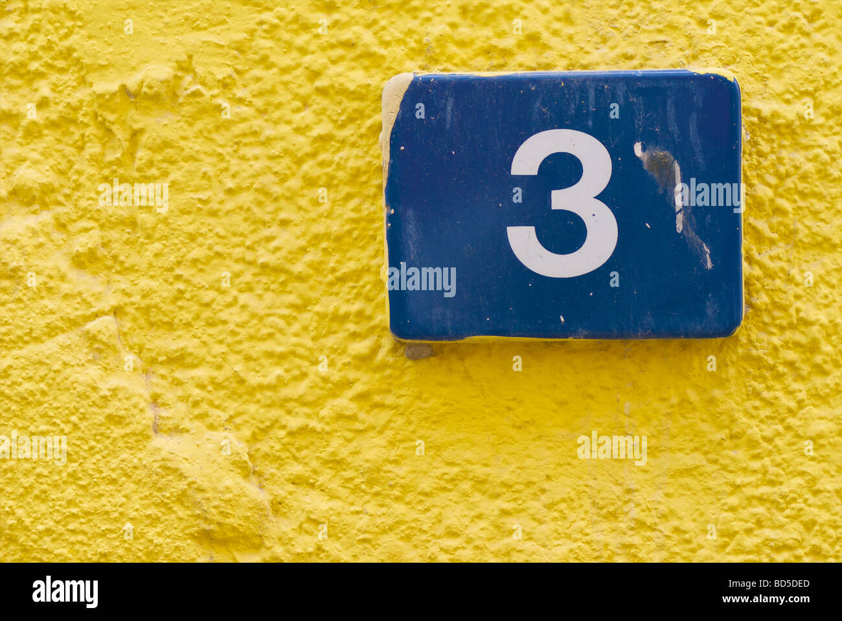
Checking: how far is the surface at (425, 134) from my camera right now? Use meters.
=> 0.454 meters, roughly.
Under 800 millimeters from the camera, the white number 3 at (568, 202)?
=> Yep.
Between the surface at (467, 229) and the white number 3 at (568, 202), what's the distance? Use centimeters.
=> About 4.7 centimeters, straight-line.
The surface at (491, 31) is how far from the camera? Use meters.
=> 0.481 meters from the camera.
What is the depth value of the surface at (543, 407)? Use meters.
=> About 0.478 meters from the camera.
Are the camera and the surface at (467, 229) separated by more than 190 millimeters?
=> Yep.
